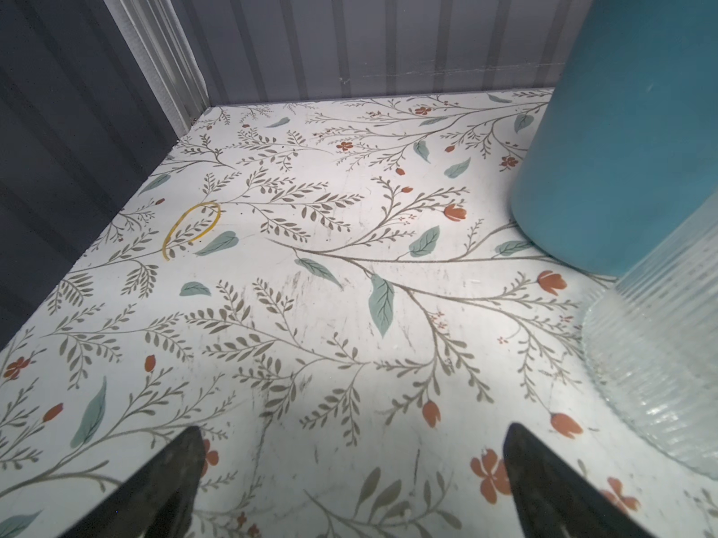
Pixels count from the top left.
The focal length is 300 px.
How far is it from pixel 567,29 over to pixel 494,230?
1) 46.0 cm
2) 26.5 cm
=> 2)
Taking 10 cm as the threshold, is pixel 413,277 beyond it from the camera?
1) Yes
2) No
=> 1)
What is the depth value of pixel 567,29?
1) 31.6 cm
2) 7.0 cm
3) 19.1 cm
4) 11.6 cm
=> 1)
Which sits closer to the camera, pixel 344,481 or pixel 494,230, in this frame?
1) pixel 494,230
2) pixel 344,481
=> 2)
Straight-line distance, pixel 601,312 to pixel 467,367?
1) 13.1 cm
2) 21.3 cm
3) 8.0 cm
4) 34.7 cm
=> 3)
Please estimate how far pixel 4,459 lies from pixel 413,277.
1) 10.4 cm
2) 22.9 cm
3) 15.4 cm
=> 2)
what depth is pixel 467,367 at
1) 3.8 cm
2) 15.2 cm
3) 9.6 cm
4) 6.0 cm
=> 2)
